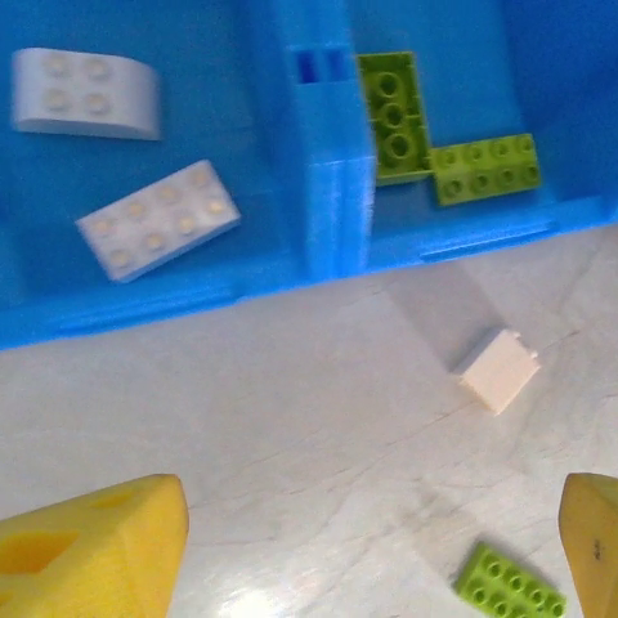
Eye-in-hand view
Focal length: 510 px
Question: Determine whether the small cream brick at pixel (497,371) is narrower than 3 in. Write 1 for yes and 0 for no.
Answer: 1

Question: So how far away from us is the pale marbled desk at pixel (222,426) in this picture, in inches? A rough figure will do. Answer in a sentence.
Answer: Relative to the camera, the pale marbled desk at pixel (222,426) sits at a depth of 10 in.

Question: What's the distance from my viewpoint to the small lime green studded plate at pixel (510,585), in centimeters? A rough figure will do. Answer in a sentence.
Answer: The small lime green studded plate at pixel (510,585) sits 28 cm from the camera.

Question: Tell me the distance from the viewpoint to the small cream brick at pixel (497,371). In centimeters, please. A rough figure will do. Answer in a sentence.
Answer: The camera is separated from the small cream brick at pixel (497,371) by 28 cm.

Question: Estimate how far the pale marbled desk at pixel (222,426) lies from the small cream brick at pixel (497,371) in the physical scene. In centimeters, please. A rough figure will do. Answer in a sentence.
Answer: Going straight from the small cream brick at pixel (497,371) to the pale marbled desk at pixel (222,426) covers 15 cm.

